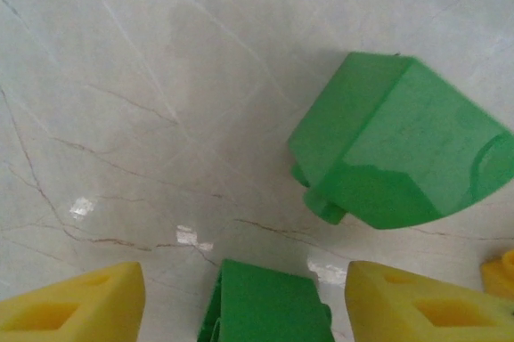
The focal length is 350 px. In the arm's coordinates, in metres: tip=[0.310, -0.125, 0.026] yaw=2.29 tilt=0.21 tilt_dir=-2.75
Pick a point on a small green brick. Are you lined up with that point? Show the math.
Small green brick: pixel (265, 316)
Where the gripper would land: (244, 280)
Gap right in the picture ≈ 0.004 m
Gap up in the picture ≈ -0.003 m
Picture right, in the arm's axes = (cos(yaw), sin(yaw)) = (cos(2.29), sin(2.29)) = (-0.659, 0.752)
Picture up, in the arm's axes = (-sin(yaw), cos(yaw)) = (-0.752, -0.659)
Move = gap right × picture right + gap up × picture up = 0.004 × (-0.659, 0.752) + (-0.003) × (-0.752, -0.659) = (0.000, 0.005) m
Goal = tip + move = (0.310, -0.125) + (0.000, 0.005) = (0.310, -0.120) m
Distance to move = √(0.000² + 0.005²) = 0.005 m
Lined up (within 0.02 m)? 0.005 < 0.02, so yes
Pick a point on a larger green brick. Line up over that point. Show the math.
Larger green brick: pixel (407, 142)
Where the gripper would land: (244, 280)
Gap right in the picture ≈ 0.027 m
Gap up in the picture ≈ 0.043 m
Picture right, in the arm's axes = (cos(yaw), sin(yaw)) = (cos(2.29), sin(2.29)) = (-0.659, 0.752)
Picture up, in the arm's axes = (-sin(yaw), cos(yaw)) = (-0.752, -0.659)
Move = gap right × picture right + gap up × picture up = 0.027 × (-0.659, 0.752) + 0.043 × (-0.752, -0.659) = (-0.050, -0.008) m
Goal = tip + move = (0.310, -0.125) + (-0.050, -0.008) = (0.260, -0.133) m
Distance to move = √((-0.050)² + (-0.008)²) = 0.051 m
Lined up to begin with (within 0.02 m)? 0.051 ≥ 0.02, so no
